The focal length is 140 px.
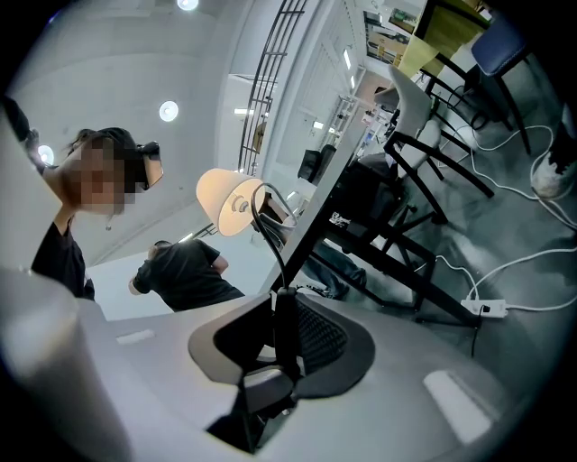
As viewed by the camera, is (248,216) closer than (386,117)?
Yes

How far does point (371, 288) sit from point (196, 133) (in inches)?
210.50

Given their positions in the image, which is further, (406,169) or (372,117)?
(372,117)

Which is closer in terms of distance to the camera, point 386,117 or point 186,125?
point 386,117

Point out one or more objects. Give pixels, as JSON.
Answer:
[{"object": "power strip", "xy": [487, 309]}]

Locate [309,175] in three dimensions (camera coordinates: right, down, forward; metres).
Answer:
(0.236, -0.526, 1.297)

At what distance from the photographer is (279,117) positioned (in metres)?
2.60

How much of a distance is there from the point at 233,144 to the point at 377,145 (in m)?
4.22

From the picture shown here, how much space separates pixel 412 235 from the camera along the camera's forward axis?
2.752ft

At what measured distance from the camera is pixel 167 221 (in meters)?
4.21

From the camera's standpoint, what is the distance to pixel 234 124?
3649mm

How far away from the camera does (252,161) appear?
3.82 m

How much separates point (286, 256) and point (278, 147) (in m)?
3.51

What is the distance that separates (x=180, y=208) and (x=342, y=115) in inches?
238.05

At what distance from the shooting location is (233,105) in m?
3.24

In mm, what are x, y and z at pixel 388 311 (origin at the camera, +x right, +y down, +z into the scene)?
(654, 536, 669)

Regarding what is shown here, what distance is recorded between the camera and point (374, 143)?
2.32 m

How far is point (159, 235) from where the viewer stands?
3.89 m
